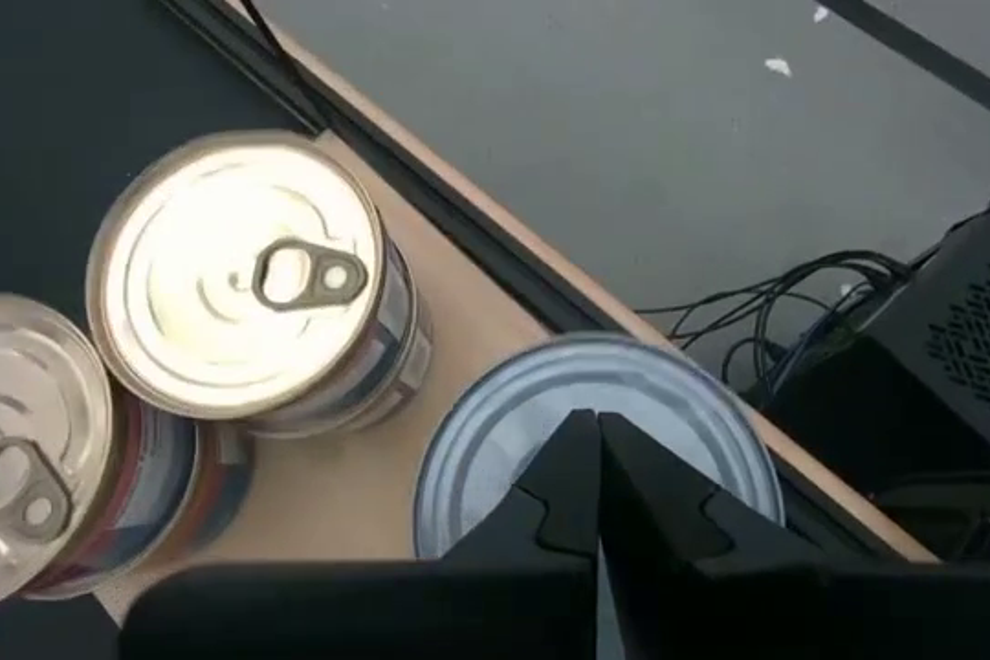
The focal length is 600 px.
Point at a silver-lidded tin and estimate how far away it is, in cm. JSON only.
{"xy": [33, 400], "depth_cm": 16.0}
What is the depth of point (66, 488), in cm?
15.4
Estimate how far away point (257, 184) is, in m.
0.173
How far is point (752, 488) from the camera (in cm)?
12.7
